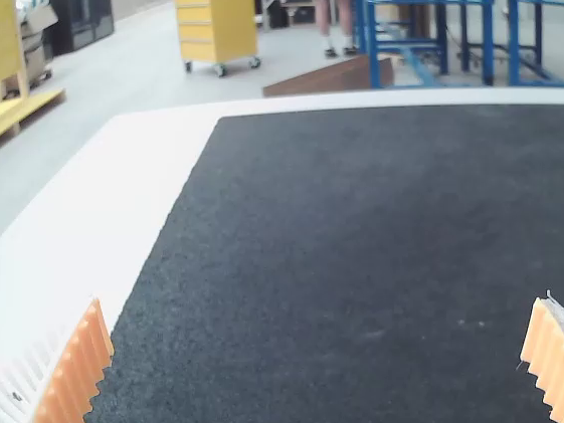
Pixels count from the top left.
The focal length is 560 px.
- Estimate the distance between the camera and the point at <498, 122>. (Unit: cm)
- 83.7 centimeters
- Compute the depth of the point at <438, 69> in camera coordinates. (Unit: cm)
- 481.1 centimeters
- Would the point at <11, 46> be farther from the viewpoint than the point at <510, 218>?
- Yep
